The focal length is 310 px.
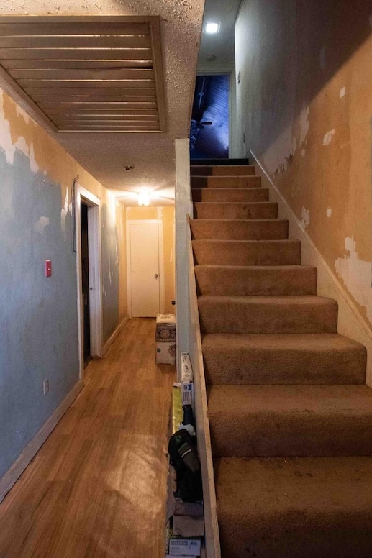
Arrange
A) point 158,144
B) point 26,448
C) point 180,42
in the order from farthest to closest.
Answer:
1. point 158,144
2. point 26,448
3. point 180,42

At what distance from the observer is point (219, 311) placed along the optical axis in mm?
1881

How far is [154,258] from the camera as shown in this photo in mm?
6361

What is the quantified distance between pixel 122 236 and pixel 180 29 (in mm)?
4937

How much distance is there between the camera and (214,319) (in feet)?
6.18

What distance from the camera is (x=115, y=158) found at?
2.83 m

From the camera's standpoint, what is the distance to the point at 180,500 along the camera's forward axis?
1.45 m

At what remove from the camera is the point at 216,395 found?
5.08ft

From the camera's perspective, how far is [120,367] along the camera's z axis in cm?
371

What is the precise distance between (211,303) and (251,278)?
1.38 ft

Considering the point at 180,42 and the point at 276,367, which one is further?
the point at 276,367

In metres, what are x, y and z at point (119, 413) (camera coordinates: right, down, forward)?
(-0.57, 1.12, 2.67)

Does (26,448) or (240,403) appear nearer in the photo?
(240,403)

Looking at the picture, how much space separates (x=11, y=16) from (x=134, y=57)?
508 mm

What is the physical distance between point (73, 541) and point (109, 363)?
2.37m

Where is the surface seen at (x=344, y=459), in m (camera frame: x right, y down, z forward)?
(0.69, 0.78, 1.42)

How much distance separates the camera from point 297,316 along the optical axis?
1.90 metres

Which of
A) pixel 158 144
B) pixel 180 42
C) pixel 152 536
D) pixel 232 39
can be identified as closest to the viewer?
pixel 180 42

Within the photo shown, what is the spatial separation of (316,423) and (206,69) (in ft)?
20.4

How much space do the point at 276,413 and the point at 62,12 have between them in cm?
185

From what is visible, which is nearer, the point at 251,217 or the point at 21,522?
the point at 21,522

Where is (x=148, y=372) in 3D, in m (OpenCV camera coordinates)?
(-0.43, 1.05, 3.59)

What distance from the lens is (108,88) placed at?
1.61m
